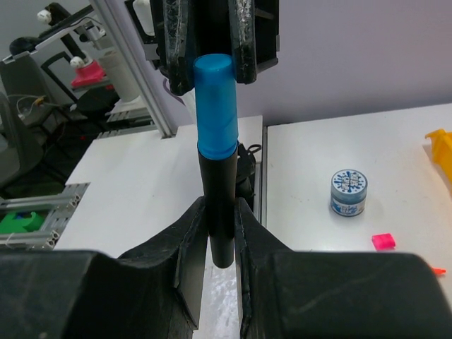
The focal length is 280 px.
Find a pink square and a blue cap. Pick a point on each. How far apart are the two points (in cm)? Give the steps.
Pink square: at (383, 241), depth ~ 48.3 cm
Blue cap: at (214, 70), depth ~ 8.8 cm
Gap across the image ~ 31.6 cm
Depth gap = 48.3 - 8.8 = 39.5 cm
Straight-line distance = sqrt(gap across the image**2 + depth gap**2) = sqrt(31.6**2 + 39.5**2) = 50.6 cm
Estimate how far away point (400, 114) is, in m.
0.703
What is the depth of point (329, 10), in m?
0.611
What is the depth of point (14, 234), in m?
0.700
